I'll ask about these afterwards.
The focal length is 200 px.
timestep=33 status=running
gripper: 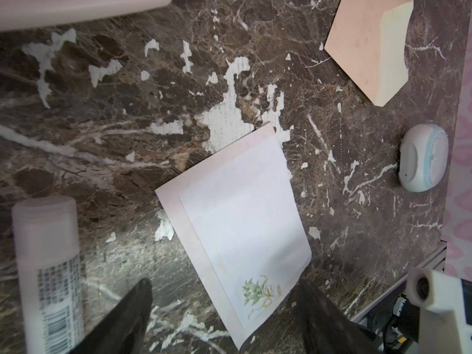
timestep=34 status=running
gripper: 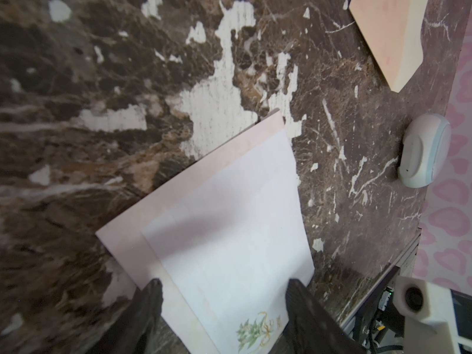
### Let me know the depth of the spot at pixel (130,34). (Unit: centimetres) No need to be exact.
7 centimeters

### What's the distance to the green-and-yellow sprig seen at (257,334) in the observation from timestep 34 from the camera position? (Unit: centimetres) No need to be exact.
16 centimeters

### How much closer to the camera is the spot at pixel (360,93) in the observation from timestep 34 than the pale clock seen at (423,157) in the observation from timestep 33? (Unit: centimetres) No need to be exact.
12 centimeters

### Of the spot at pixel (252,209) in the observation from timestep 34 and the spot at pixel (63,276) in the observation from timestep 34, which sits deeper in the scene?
The spot at pixel (252,209) in the observation from timestep 34

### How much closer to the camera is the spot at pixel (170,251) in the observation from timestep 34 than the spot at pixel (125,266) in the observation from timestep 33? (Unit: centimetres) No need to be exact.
3 centimeters

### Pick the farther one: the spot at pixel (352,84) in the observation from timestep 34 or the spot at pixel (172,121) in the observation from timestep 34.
The spot at pixel (352,84) in the observation from timestep 34

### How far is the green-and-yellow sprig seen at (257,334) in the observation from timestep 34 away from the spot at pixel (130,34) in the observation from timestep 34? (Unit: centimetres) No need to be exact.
20 centimeters

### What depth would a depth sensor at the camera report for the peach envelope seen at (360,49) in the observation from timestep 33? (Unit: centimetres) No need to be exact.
25 centimeters

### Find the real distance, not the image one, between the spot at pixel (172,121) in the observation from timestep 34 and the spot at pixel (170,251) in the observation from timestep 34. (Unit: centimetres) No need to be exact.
6 centimeters

